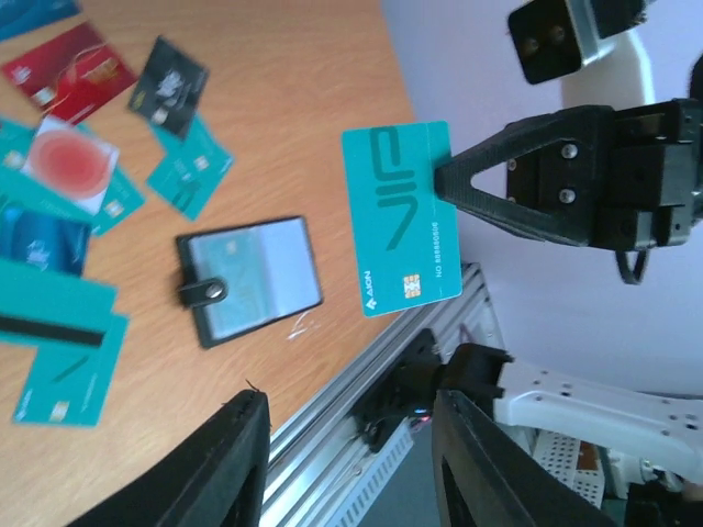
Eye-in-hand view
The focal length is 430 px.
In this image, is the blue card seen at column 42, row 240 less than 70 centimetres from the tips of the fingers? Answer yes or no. Yes.
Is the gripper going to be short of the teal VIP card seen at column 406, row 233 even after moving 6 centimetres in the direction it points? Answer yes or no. Yes.
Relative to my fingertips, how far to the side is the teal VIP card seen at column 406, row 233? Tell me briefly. It's 2.5 centimetres right.
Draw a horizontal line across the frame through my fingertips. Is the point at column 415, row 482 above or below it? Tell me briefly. In the frame, the point at column 415, row 482 is below the fingertips.
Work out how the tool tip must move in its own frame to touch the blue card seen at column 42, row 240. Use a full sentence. The gripper should go 22.3 centimetres left, 4.8 centimetres down and 20.5 centimetres forward.
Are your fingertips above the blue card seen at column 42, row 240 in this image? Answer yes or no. No.
